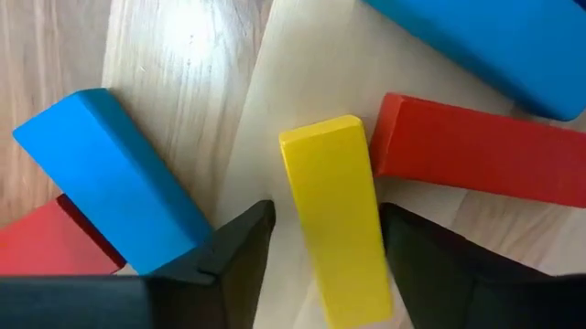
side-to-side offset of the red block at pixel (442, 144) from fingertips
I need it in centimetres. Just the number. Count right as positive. +3.3
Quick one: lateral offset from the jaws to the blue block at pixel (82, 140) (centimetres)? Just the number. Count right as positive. -6.8
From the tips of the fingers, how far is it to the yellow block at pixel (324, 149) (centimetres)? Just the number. 3.9
